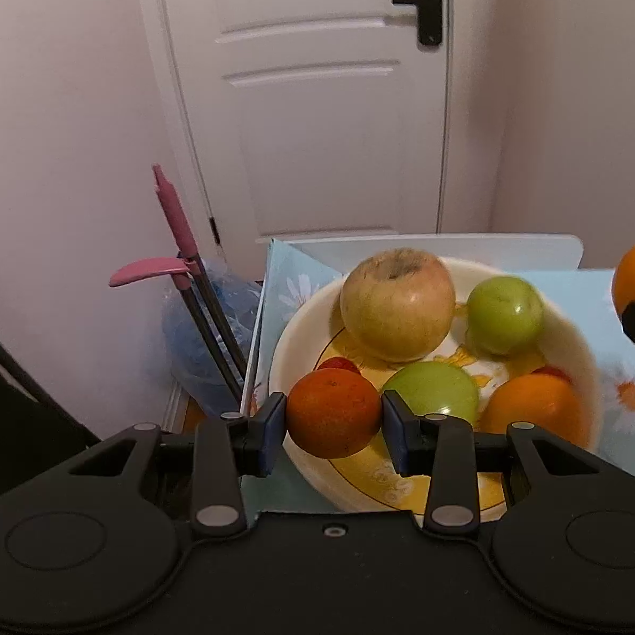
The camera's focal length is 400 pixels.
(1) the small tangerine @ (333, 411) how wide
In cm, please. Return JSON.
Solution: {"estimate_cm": 3.5}
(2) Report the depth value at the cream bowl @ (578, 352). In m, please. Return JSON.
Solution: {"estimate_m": 0.222}
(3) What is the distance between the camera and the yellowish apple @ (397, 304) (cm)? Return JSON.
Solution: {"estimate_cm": 22.1}
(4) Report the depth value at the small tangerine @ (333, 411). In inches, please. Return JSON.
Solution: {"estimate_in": 5.2}
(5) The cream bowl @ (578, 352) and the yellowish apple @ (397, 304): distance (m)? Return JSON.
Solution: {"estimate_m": 0.127}
